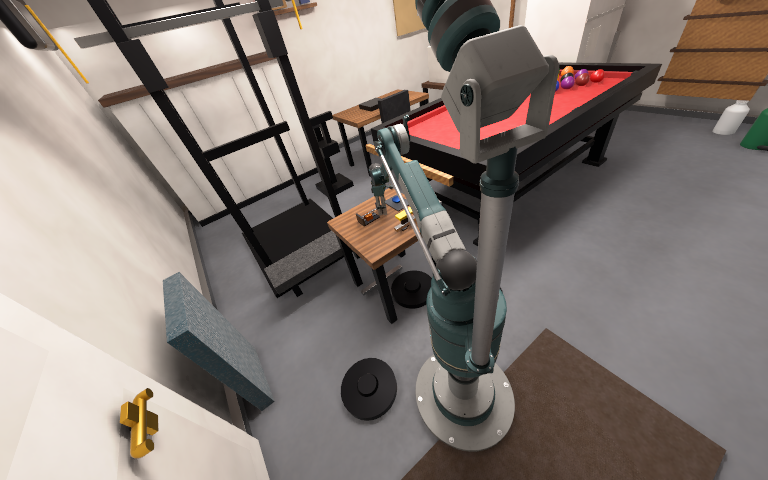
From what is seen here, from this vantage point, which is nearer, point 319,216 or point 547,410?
point 547,410

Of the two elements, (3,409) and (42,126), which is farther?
(42,126)

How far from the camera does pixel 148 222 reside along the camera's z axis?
2385mm

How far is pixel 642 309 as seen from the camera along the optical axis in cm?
183.9

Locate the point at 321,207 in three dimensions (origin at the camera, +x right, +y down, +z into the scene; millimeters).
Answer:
(-810, -421, 3552)

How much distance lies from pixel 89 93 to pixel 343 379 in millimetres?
4055

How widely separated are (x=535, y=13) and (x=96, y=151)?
4.756 m

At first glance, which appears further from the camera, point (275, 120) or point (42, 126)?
point (275, 120)

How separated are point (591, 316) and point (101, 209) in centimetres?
327.6

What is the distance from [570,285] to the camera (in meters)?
2.069

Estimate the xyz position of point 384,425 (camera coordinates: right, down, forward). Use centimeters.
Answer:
(0.3, 108.6, 160.5)

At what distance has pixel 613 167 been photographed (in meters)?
3.072

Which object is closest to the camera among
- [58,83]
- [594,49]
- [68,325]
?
[68,325]

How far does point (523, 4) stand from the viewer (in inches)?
176.09

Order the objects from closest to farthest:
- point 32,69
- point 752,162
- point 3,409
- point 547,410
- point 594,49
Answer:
1. point 3,409
2. point 547,410
3. point 32,69
4. point 752,162
5. point 594,49

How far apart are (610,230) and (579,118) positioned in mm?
1025

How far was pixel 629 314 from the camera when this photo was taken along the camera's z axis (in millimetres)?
1830

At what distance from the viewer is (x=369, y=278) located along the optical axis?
2.485m

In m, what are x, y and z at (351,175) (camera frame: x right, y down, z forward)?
(-0.483, -0.959, 4.078)

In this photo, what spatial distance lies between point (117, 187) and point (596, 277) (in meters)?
3.812

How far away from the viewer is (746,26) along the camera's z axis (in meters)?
2.731

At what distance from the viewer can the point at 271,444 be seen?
1.636 m

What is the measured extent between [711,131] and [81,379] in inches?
221.07
